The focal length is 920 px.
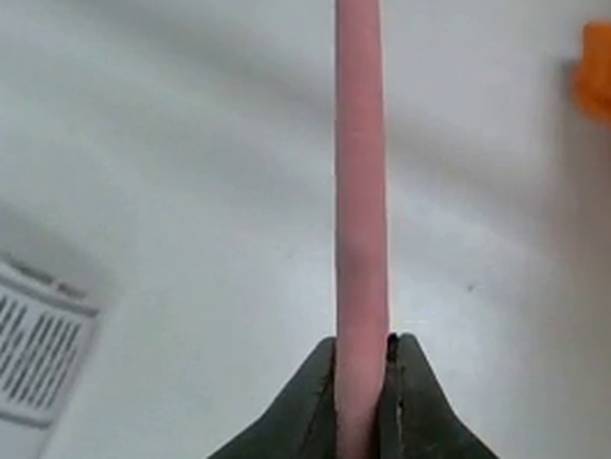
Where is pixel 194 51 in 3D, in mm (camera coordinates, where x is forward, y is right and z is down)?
(453, -53, -86)

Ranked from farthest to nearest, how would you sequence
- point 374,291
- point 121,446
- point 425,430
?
point 121,446, point 374,291, point 425,430

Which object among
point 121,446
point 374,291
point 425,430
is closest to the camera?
point 425,430

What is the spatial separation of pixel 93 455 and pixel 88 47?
0.19 meters

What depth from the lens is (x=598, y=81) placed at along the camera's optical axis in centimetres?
40.9

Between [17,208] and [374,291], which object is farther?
[17,208]

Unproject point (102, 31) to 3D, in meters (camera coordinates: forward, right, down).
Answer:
(0.454, -0.097, -0.096)

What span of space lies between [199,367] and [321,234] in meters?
0.08

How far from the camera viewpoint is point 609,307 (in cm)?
42.8

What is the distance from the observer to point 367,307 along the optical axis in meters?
0.12

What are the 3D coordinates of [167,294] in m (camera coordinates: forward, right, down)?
(0.421, -0.061, 0.029)

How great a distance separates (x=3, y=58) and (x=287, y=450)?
39.2 cm

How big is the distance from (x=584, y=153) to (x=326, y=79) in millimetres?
135

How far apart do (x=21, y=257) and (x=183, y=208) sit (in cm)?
7.4

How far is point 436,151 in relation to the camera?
0.45 metres

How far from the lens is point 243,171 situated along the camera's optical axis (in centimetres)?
43.8

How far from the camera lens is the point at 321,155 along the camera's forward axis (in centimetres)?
44.2

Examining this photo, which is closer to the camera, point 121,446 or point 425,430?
point 425,430

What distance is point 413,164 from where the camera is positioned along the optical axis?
17.43 inches

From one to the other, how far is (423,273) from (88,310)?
5.95 inches

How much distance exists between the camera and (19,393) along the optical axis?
1.278 ft

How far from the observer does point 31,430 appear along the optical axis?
15.41 inches

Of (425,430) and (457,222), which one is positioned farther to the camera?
(457,222)
